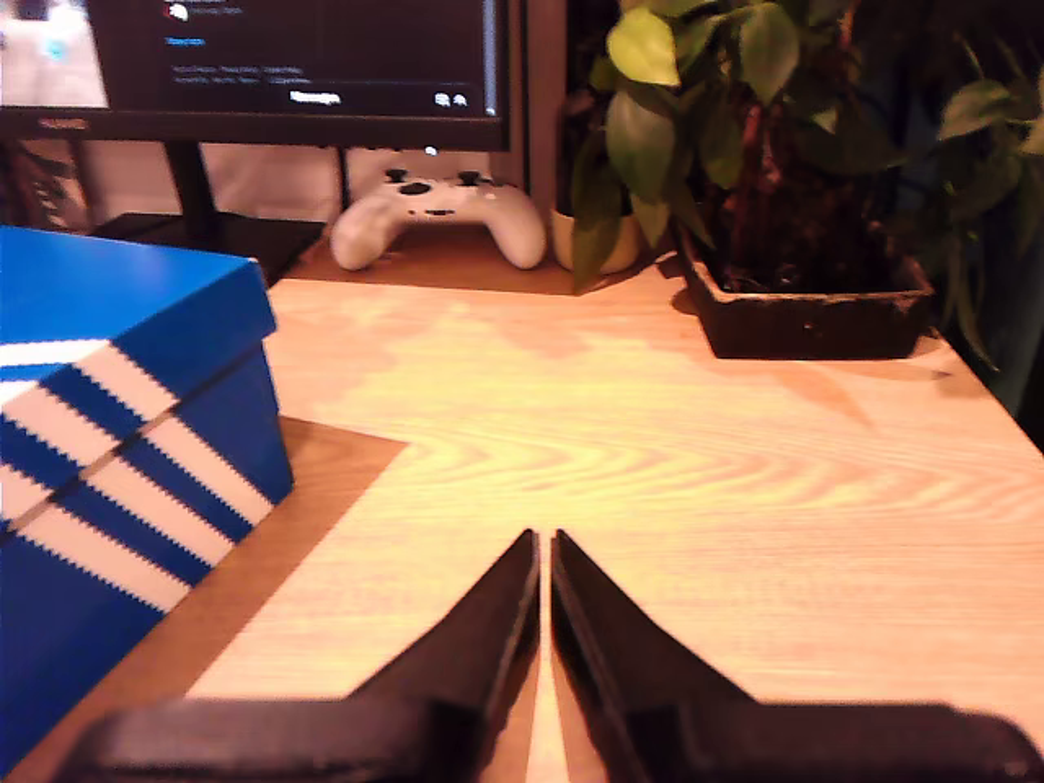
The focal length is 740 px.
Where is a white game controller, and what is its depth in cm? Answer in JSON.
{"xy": [403, 203], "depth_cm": 56.2}
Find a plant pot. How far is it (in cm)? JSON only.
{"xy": [883, 325], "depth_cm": 42.4}
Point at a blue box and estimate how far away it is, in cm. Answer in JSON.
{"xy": [142, 455], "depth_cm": 25.2}
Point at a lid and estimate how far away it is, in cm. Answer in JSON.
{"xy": [115, 327], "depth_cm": 23.7}
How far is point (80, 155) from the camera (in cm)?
62.7
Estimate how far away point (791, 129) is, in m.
0.395
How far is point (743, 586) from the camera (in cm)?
29.2
